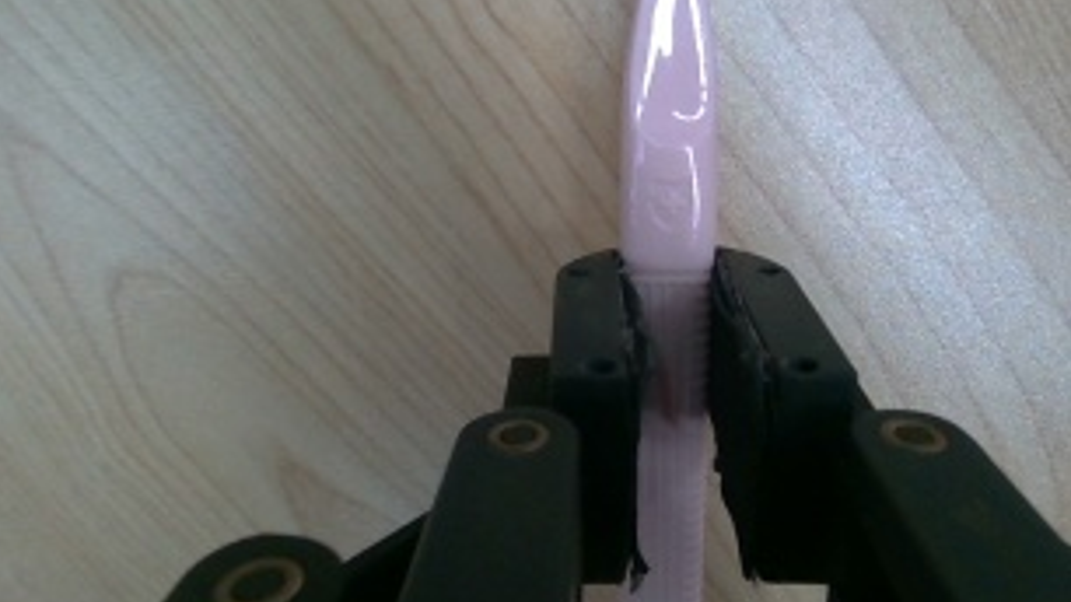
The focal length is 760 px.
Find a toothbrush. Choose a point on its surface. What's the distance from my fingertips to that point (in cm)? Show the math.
Where the fingertips would meet: at (660, 313), depth ≈ 11.2 cm
Toothbrush: at (670, 61), depth ≈ 9.2 cm
Forward = object depth - fingertip depth = 9.2 - 11.2 = -2.0 cm
Right of the fingertips ≈ 0.0 cm
Down from the fingertips ≈ -3.2 cm
Straight-line distance = √(forward² + right² + down²) = √((-2.0)² + 0.0² + (-3.2)²) = 3.8 cm
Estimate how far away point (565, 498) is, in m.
0.063
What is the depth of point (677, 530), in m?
0.105
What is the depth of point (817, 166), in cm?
12.0
